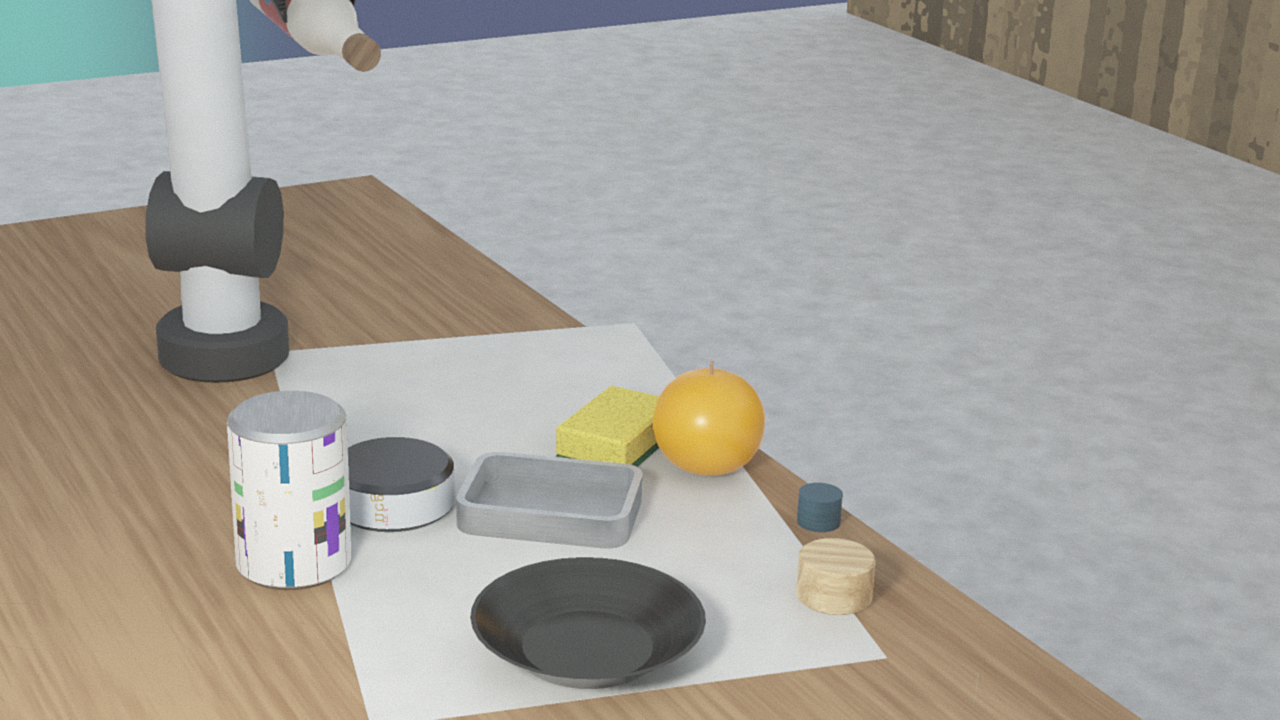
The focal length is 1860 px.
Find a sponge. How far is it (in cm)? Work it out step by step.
Position in the image: (610, 428)
Endpoints: (567, 419), (653, 429)
Size in the image = sqrt((653 - 567)^2 + (429 - 419)^2) = 87 px
Real size: about 6.4 cm
Depth = focal length * real size / size in the image = 1860 * 6.4 / 87 = 136.8 cm
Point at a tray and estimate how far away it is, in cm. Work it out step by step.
Position in the image: (550, 500)
Endpoints: (459, 490), (639, 508)
Size in the image = sqrt((639 - 459)^2 + (508 - 490)^2) = 181 px
Real size: about 12.5 cm
Depth = focal length * real size / size in the image = 1860 * 12.5 / 181 = 128.5 cm
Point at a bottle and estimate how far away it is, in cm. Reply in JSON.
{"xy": [326, 30], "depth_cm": 166.2}
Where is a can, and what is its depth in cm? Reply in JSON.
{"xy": [399, 484], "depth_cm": 124.7}
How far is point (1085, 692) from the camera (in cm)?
110.3
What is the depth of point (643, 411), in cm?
138.0
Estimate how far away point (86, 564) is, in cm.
120.6
